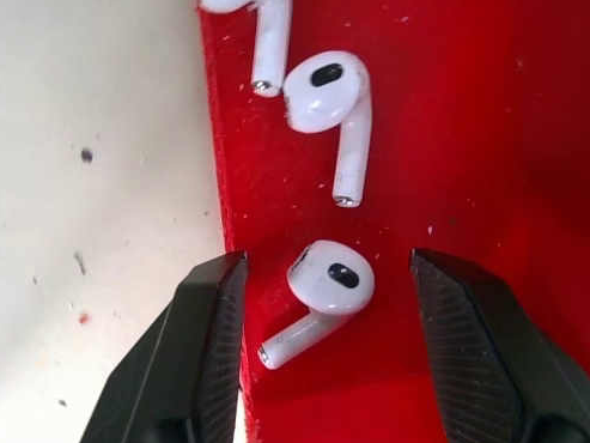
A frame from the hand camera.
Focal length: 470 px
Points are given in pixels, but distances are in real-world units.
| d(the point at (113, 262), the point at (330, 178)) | 2.3 inches |
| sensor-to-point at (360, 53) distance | 4.3 inches |
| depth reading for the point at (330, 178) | 4.3 inches |
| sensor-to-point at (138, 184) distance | 4.5 inches |
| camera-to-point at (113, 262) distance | 4.6 inches |
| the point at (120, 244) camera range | 4.6 inches |
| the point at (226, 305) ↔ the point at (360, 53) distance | 2.6 inches |
